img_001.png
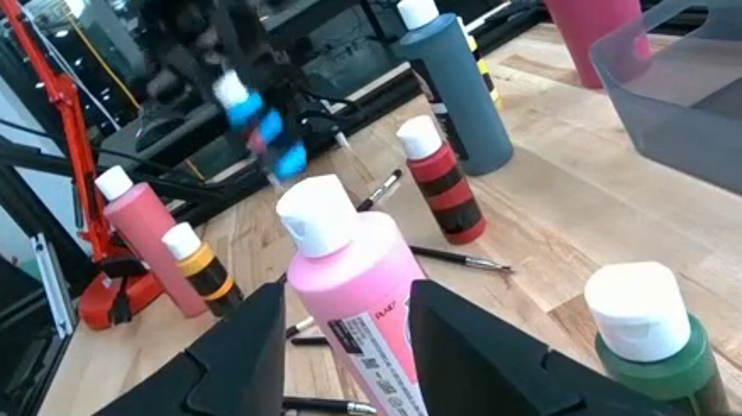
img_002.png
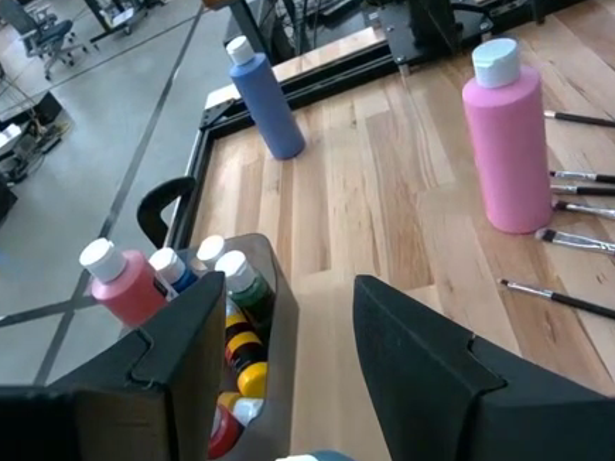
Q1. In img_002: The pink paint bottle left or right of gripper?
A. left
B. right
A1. B

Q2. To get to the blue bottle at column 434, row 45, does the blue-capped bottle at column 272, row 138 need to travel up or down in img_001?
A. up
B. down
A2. A

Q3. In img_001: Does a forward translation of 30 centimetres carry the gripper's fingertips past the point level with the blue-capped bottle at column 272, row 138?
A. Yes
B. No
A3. B

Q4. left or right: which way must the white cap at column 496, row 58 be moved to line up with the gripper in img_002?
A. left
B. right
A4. A

